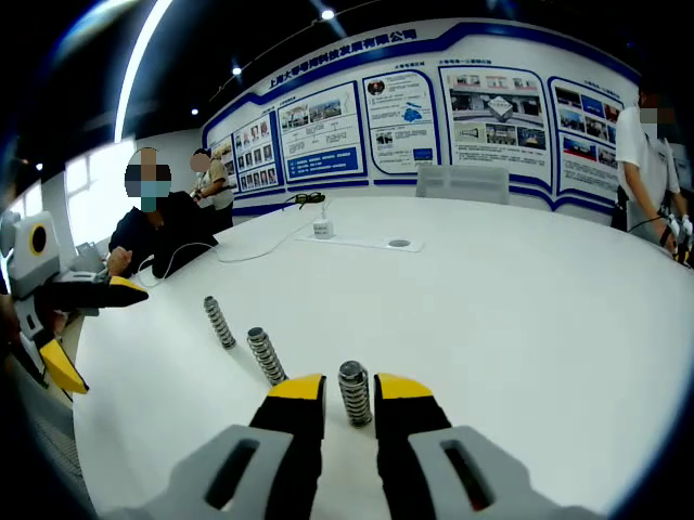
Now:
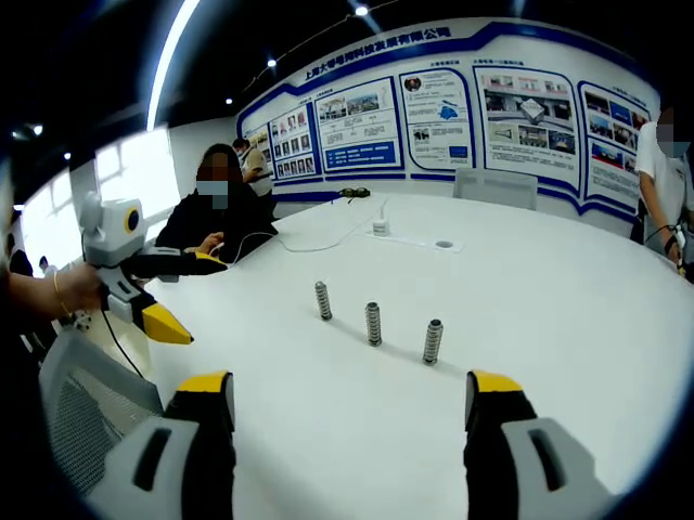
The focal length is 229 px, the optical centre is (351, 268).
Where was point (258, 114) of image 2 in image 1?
[223, 125]
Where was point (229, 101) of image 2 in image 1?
[195, 111]
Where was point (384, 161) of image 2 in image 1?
[346, 168]
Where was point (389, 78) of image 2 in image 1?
[353, 83]
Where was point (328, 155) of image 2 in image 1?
[290, 165]
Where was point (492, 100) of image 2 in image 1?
[458, 99]
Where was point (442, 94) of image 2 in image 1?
[406, 96]
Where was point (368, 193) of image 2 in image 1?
[322, 198]
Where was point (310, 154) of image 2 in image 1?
[272, 164]
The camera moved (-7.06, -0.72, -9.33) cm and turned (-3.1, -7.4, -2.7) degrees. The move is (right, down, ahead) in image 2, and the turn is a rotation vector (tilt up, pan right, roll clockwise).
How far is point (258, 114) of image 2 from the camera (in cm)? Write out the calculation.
In image 1: (223, 125)
Lens distortion: too large to triangulate
Depth ~ 316.1 cm
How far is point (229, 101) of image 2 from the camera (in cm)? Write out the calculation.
In image 1: (195, 111)
Lens distortion: too large to triangulate
Depth ~ 292.5 cm
